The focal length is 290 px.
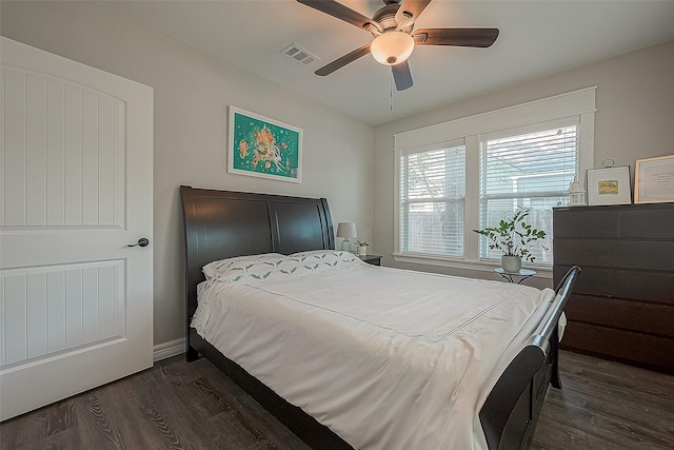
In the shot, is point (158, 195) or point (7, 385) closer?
point (7, 385)

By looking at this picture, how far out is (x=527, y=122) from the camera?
3.06 metres

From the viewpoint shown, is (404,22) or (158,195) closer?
(404,22)

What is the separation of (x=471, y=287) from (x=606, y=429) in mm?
978

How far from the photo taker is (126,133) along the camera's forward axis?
2033 millimetres

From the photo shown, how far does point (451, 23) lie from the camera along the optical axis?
2.16 meters

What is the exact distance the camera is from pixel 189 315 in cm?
229

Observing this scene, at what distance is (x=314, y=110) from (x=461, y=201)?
2165 millimetres

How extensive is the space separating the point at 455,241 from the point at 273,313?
2.83 m

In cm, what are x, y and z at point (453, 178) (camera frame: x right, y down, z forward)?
(149, -59, 368)

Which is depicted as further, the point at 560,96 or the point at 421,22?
the point at 560,96

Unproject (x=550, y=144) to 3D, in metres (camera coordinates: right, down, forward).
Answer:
(2.21, -0.83, 2.98)

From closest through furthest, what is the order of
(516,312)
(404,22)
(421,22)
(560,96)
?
(516,312)
(404,22)
(421,22)
(560,96)

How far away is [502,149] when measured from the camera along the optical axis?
10.7ft

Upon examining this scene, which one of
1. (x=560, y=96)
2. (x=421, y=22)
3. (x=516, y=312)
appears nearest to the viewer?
(x=516, y=312)

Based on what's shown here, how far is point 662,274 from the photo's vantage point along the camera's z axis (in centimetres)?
215

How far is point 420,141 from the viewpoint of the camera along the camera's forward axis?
3.89m

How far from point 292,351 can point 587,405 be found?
1886mm

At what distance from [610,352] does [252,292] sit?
9.38ft

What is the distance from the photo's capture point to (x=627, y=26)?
222 centimetres

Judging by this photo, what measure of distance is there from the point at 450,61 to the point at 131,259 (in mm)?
3159

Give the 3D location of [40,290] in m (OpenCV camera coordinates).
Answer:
(-1.76, 0.39, 1.70)

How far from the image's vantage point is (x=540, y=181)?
9.93 feet
